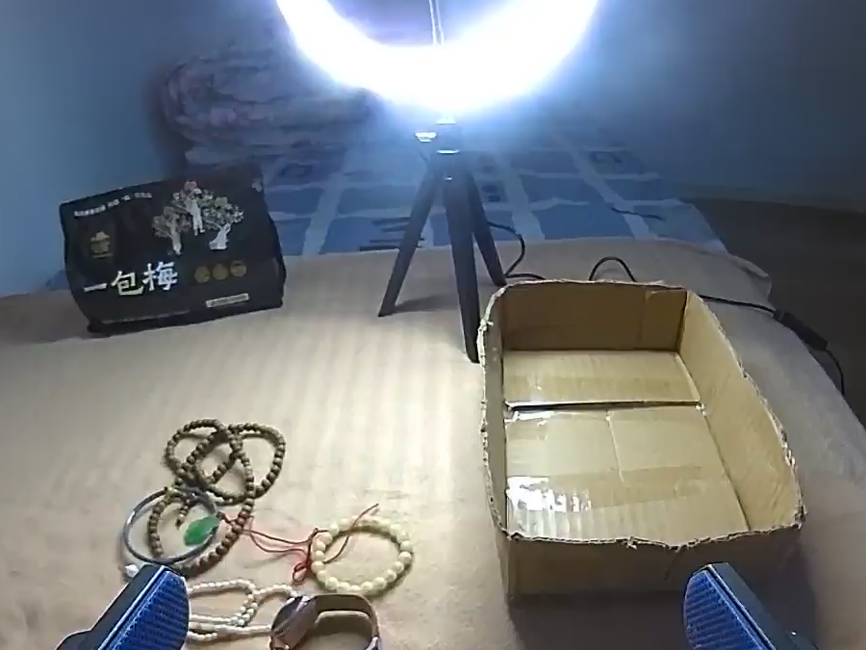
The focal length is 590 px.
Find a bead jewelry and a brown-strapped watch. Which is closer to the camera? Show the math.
Bead jewelry: pixel (322, 540), depth: about 35.4 cm
Brown-strapped watch: pixel (295, 619), depth: about 29.3 cm
Depths: 29.3 < 35.4
Closer: brown-strapped watch
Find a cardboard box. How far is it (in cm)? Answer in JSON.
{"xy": [638, 457], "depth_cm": 38.6}
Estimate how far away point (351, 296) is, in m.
0.606
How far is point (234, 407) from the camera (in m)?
0.470
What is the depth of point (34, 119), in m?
0.706
